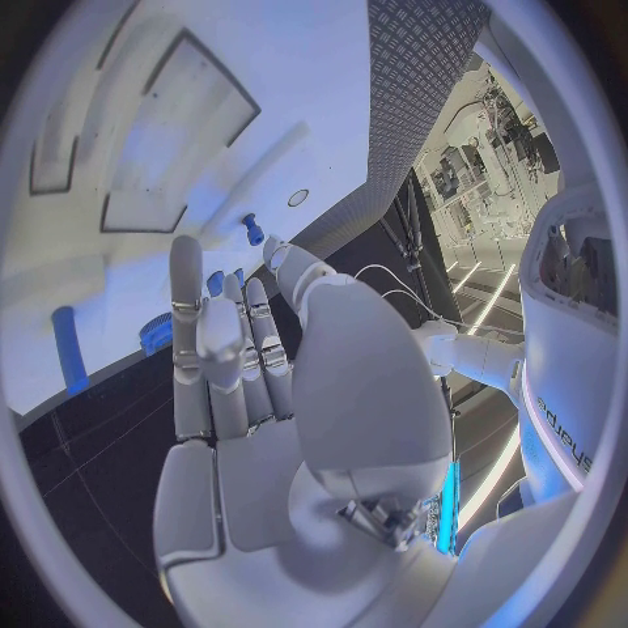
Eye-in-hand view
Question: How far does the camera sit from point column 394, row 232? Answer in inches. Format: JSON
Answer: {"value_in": 24.5}

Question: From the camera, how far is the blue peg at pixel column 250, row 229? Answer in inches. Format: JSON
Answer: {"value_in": 5.2}

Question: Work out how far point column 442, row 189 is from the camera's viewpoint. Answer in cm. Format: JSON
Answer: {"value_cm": 243.9}

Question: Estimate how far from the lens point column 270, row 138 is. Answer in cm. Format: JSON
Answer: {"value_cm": 8.0}

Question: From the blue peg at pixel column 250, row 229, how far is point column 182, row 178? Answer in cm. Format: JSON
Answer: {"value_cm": 7.7}

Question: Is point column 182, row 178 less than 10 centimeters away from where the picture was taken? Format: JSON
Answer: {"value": true}

